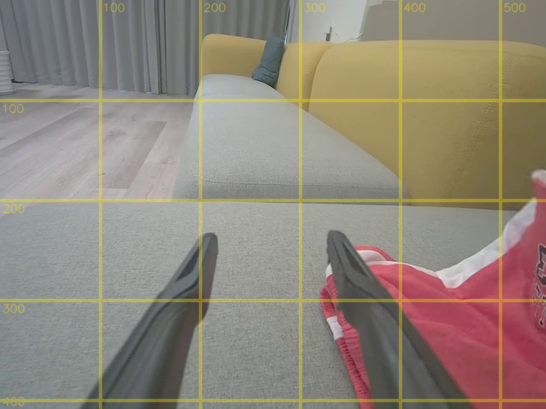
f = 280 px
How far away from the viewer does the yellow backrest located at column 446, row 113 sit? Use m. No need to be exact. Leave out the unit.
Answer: 0.65
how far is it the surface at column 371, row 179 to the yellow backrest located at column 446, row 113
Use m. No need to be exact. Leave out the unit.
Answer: 0.23
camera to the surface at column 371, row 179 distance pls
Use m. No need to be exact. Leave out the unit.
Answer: 0.67
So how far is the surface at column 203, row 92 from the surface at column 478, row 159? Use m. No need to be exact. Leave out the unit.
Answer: 1.40
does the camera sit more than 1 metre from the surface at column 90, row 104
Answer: Yes
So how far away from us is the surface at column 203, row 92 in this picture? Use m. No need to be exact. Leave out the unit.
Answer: 1.59
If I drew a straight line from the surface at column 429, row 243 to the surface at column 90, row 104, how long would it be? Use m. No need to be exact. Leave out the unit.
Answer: 2.91
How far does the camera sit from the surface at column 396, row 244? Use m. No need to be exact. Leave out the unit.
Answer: 0.35
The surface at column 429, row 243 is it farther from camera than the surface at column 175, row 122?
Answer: No
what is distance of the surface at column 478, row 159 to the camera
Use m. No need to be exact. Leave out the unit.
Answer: 0.61
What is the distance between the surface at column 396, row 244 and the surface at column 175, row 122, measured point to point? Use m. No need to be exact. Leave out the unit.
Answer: 2.21
